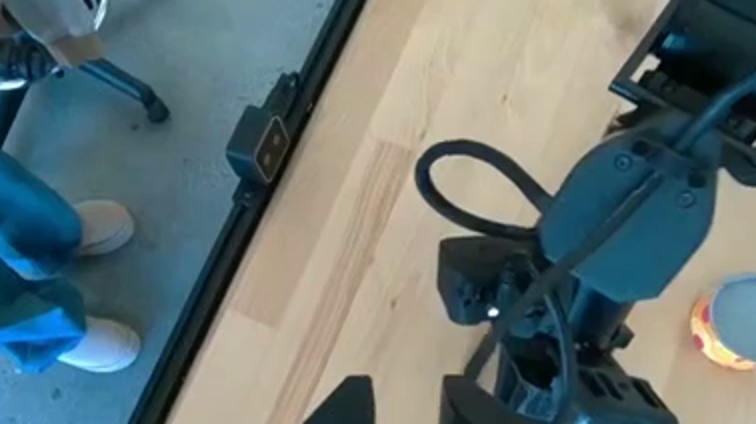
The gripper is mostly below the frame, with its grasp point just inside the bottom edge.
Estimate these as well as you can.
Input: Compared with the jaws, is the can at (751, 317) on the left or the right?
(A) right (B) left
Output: (A) right
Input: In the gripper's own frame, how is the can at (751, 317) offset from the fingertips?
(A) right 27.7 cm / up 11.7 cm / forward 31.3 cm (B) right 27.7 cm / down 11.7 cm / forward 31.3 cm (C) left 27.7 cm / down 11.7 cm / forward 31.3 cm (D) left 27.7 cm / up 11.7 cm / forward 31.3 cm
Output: (B) right 27.7 cm / down 11.7 cm / forward 31.3 cm
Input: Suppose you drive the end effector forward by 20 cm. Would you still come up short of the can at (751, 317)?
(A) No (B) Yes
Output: (B) Yes
